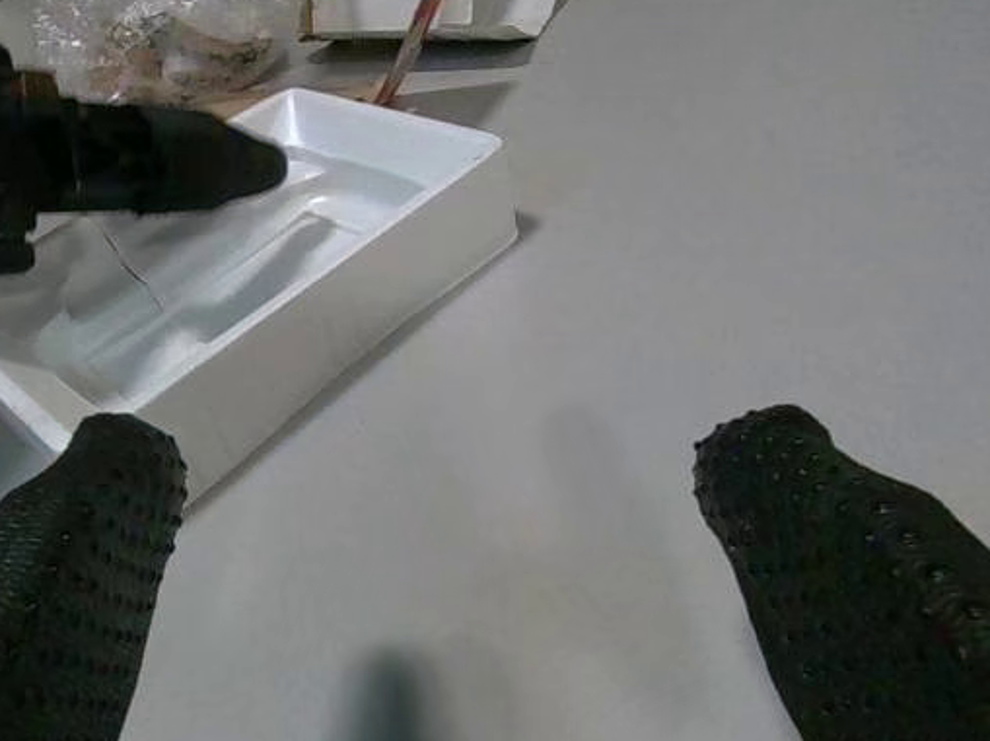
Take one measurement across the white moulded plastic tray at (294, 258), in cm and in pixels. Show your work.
True span ≈ 15.1 cm
Endpoints: (20, 427), (494, 136)
Span in pixels = √((494 - 20)² + (427 - 136)²) = 556 px
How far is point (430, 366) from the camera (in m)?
0.22
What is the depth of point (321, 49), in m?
0.40
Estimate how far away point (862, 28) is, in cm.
29.7
